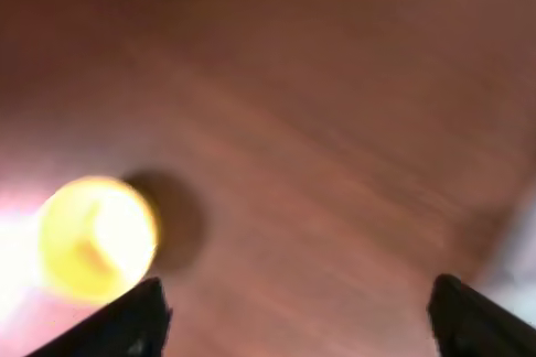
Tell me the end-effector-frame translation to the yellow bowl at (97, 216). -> left 0.229 m; down 0.150 m; forward 0.261 m
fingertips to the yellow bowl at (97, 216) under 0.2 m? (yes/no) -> no
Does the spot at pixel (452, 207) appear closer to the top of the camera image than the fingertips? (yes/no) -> yes
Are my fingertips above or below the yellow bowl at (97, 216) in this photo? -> below
